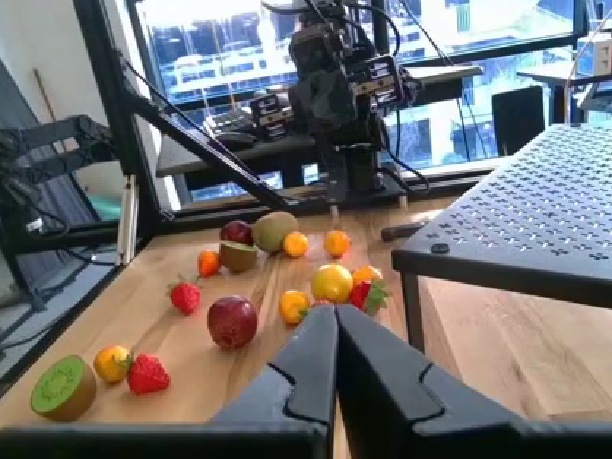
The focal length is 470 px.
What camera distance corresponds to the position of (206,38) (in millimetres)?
3611

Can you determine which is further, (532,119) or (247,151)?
(532,119)

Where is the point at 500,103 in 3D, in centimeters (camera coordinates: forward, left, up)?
(334.3, -135.2, 87.9)

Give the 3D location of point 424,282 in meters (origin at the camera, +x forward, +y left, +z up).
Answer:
(0.496, -0.123, -0.056)

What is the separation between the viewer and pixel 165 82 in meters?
3.743

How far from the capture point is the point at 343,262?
0.581m

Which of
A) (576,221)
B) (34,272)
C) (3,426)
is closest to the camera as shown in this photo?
(576,221)

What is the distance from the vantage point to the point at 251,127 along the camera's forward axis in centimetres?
114.3

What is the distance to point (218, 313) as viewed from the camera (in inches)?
16.83

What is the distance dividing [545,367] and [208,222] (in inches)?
22.36

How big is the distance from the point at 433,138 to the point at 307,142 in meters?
2.648

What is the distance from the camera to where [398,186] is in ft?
2.472

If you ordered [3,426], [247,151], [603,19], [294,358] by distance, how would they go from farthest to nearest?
[603,19] → [247,151] → [3,426] → [294,358]

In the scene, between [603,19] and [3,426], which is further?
[603,19]

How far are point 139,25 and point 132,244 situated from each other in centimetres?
341.6

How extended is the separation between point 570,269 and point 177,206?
77.0 cm

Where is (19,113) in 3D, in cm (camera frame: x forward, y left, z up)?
(299.8, 183.2, 74.2)

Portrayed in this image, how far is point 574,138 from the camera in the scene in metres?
0.406

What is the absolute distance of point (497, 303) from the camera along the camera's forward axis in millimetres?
438

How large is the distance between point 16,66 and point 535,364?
4052 mm

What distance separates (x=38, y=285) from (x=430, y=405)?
3.349m

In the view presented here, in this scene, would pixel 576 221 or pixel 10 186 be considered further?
pixel 10 186

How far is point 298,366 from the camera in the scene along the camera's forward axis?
0.073 m
